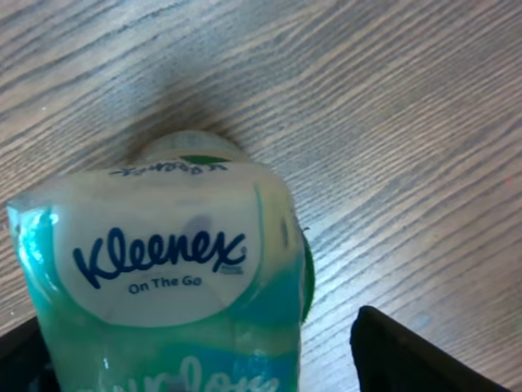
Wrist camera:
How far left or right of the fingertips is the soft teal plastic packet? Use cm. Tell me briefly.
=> 0.9 cm to the left, roughly.
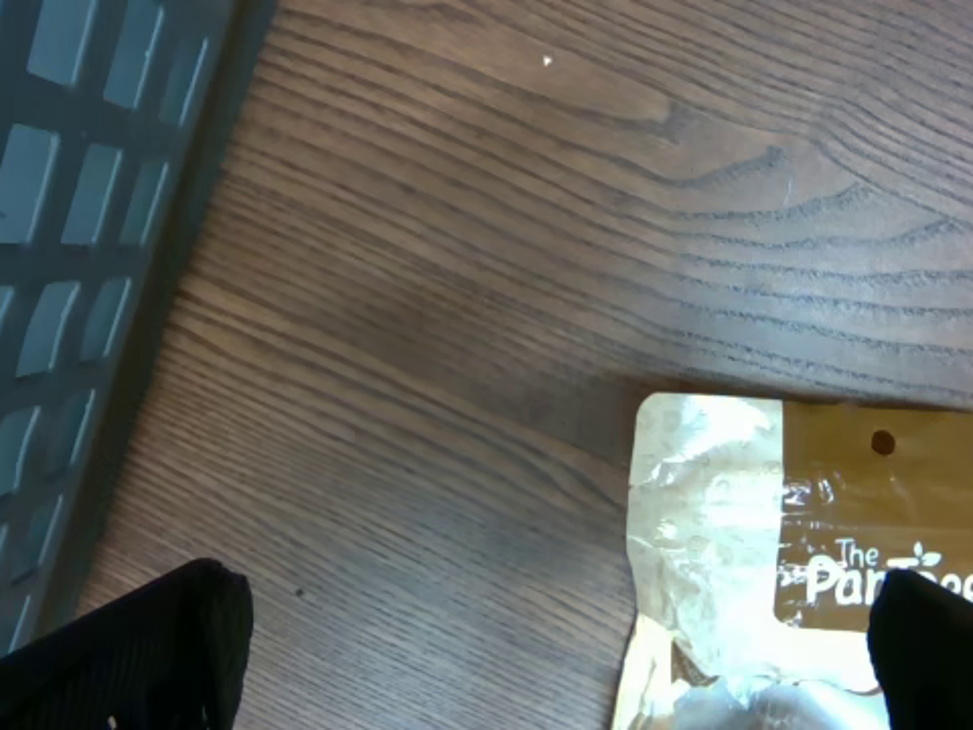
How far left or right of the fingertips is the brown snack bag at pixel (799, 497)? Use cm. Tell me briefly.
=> 7.3 cm to the right, roughly.
